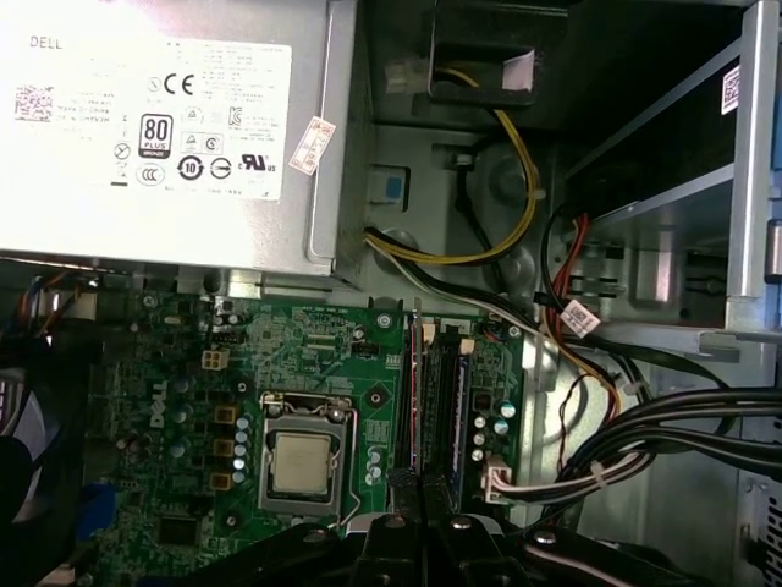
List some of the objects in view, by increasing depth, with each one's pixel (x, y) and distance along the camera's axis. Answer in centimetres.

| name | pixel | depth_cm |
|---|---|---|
| white cable connector | [411, 75] | 20.0 |
| black cable bundle | [644, 428] | 20.4 |
| red cable | [561, 281] | 23.9 |
| white cable connector | [494, 466] | 24.7 |
| silver CPU processor | [307, 455] | 26.3 |
| green motherboard | [225, 426] | 26.8 |

